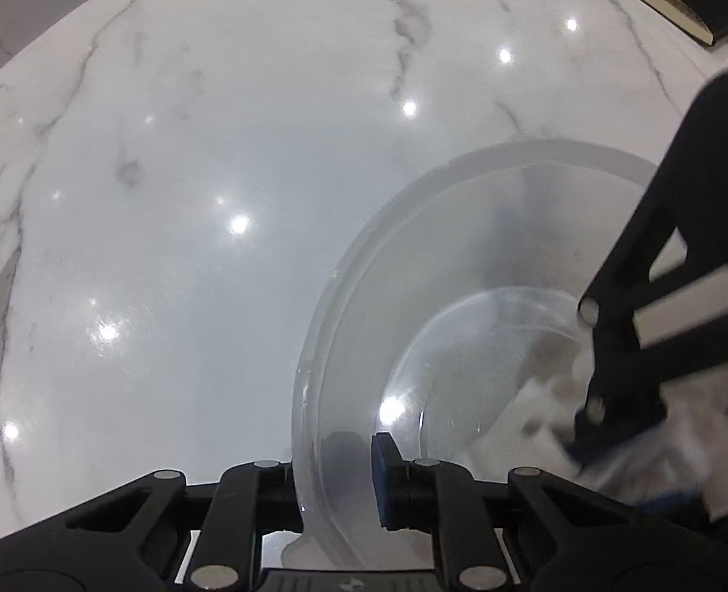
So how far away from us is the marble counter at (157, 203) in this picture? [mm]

About 200 mm.

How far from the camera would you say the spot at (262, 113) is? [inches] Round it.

About 9 in.

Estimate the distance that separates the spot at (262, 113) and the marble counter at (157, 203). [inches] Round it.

About 3 in.

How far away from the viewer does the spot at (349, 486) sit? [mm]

About 138 mm.

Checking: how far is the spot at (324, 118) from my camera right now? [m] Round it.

About 0.22 m.

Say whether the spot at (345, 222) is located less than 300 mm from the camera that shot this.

Yes.

